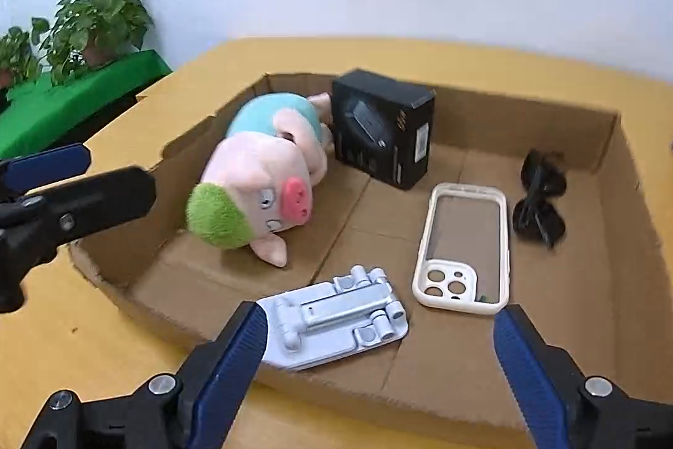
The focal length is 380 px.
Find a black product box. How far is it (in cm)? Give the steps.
Location: (381, 119)
Edge pixels: (374, 177), (385, 76)
Span in pixels = √((385 − 374)² + (177 − 76)²) = 102 px
Physical span ≈ 10.8 cm
Depth = focal length × physical span / span in pixels = 380 × 10.8 / 102 = 40.2 cm
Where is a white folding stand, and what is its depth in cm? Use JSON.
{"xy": [353, 312], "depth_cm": 26.2}
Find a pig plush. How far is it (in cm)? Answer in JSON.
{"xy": [260, 175], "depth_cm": 29.5}
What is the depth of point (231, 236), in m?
0.299
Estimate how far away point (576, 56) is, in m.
0.871
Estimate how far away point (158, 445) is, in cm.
5.6
